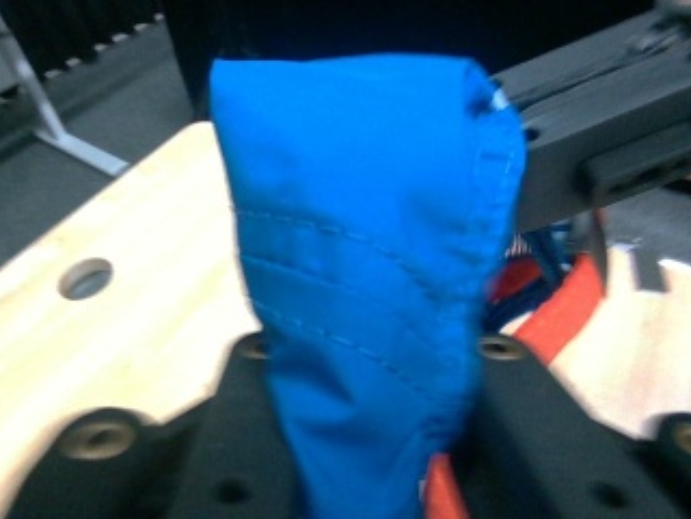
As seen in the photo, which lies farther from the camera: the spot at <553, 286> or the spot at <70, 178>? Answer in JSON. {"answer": "spot at <70, 178>"}
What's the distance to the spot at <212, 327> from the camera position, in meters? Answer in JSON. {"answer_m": 0.372}
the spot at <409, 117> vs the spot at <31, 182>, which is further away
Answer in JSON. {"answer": "spot at <31, 182>"}
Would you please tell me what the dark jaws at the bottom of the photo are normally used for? Gripping and holding objects.
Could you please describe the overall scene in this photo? A dark robotic gripper is holding up a piece of bright blue fabric with visible stitching, in front of a light wooden surface with a round hole in it. To the right are a dark mechanical arm and some red and dark blue material. The background shows a grey floor, a metal leg and a dark backdrop.
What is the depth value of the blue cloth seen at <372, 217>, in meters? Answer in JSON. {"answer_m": 0.064}
